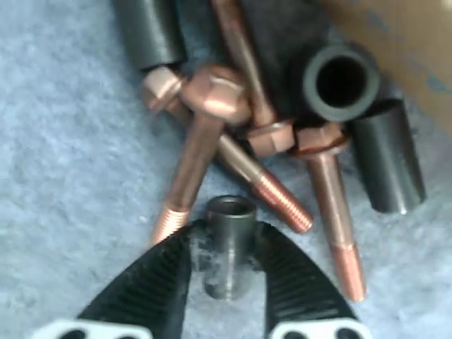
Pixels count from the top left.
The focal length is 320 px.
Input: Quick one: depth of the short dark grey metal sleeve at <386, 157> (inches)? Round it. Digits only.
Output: 4
